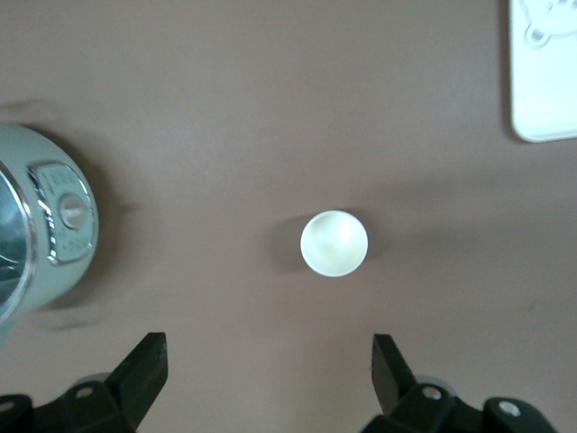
**Question:** camera to the cooker located at (41, 236) distance pls
**Answer:** 14.4 inches

**Question:** Report the depth value at the tray located at (544, 86).
**Answer:** 17.6 inches

**Question:** As seen in the photo, which lies farther from the camera: point (451, 396) or point (472, 344)?
**Answer:** point (472, 344)

**Question:** How far back from the lens is point (543, 36)?
**Answer:** 17.3 inches

**Question:** The tray located at (544, 86) and the cooker located at (41, 236): distance?
**Answer:** 24.6 inches

**Question:** Find the distance between point (117, 112) and the camera.
**Answer:** 18.3 inches

**Question:** Give me the depth of point (222, 225).
**Answer:** 19.2 inches

